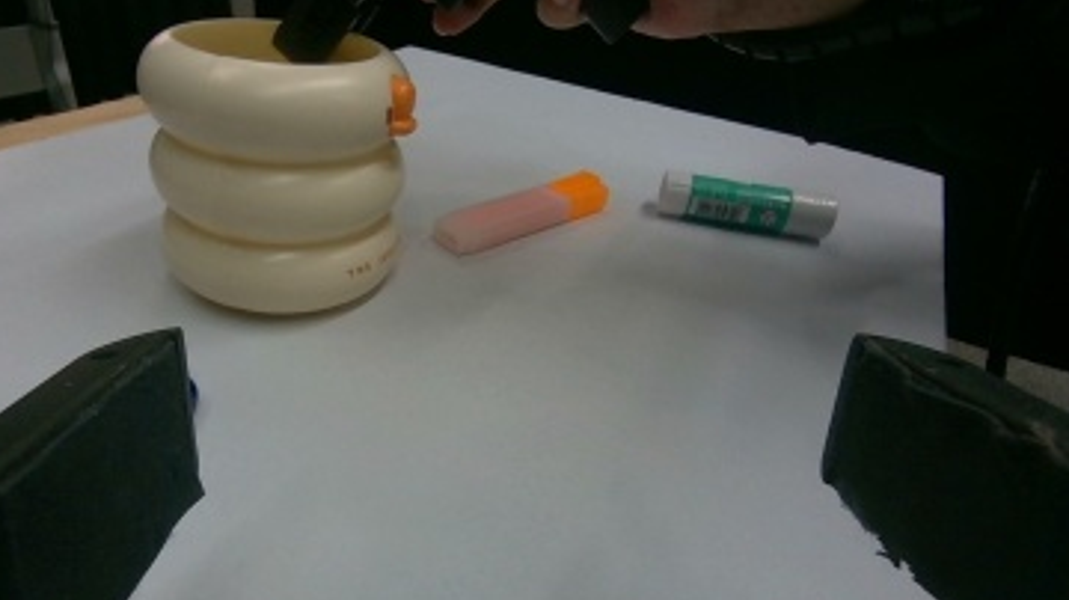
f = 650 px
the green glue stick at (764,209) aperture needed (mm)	29
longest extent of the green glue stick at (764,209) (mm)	98
